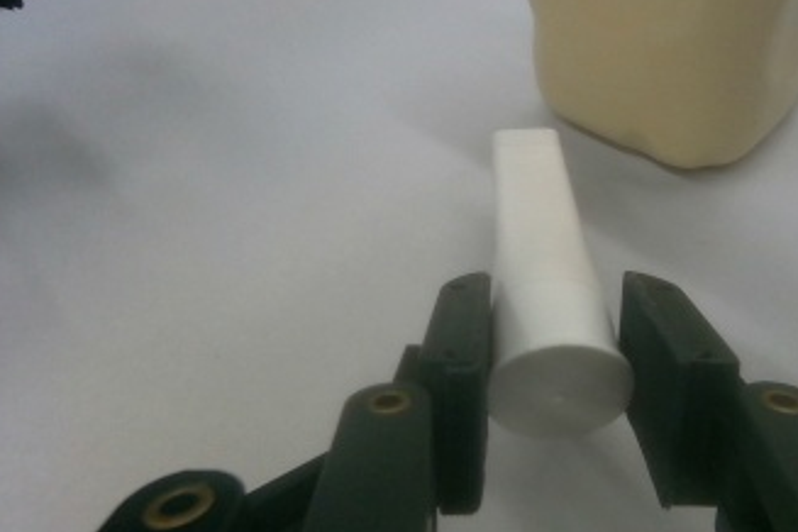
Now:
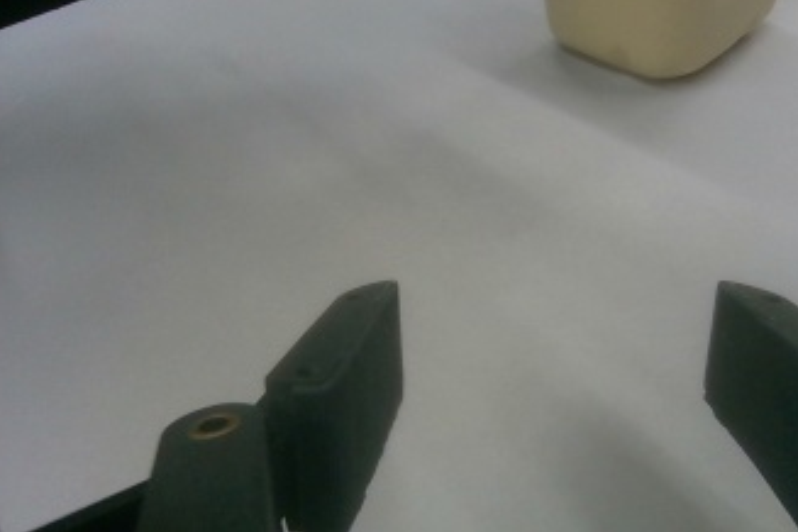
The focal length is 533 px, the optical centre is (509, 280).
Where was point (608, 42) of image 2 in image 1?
[622, 121]
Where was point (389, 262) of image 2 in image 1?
hidden
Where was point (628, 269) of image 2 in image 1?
hidden
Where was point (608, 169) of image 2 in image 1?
hidden
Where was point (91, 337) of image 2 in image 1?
out of view
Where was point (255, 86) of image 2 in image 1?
[164, 164]
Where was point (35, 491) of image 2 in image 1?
out of view
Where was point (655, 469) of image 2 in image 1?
out of view
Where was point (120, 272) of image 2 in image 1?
out of view
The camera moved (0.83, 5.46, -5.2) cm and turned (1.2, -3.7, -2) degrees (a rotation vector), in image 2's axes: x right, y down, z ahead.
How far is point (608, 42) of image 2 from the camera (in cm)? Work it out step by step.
Match in image 1: (622, 121)
Lens distortion: small
Corrected for the turn = (622, 121) rotated by (-1.2, 3.7, 2) degrees = (663, 135)
Disparity in y = 135 - 42 = 93 px
Pixels from centre = 135 - 280 = -145 px
Depth = (focal length × move down - pixels from centre × move ahead) / disparity = (533 × 5.46 - (-145) × (-5.2)) / 93 = (2910.18 - 754) / 93 = 2156.18 / 93 = 23.2 cm
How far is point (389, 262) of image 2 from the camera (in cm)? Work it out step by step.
Match in image 1: hidden, so can't triangulate
Estimated depth ≈ 18.7 cm
